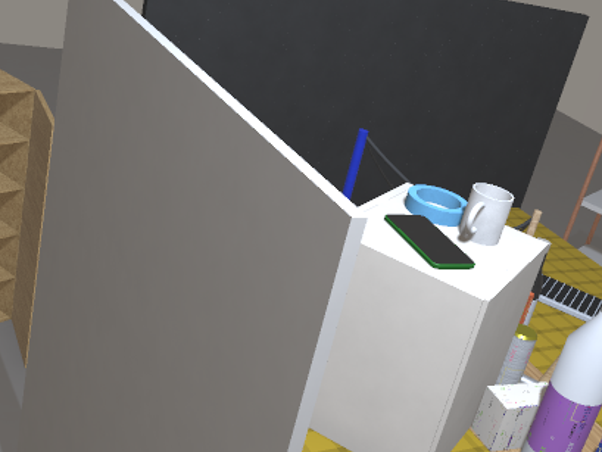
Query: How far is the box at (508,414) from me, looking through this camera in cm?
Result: 139 cm
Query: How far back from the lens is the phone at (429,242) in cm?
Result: 128 cm
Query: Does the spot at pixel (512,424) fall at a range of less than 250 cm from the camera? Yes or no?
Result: yes
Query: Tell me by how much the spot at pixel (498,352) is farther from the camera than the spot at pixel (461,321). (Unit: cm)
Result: 22 cm
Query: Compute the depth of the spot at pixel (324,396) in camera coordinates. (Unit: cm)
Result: 134 cm
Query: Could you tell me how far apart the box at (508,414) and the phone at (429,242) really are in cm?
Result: 33 cm
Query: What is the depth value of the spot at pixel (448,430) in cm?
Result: 129 cm
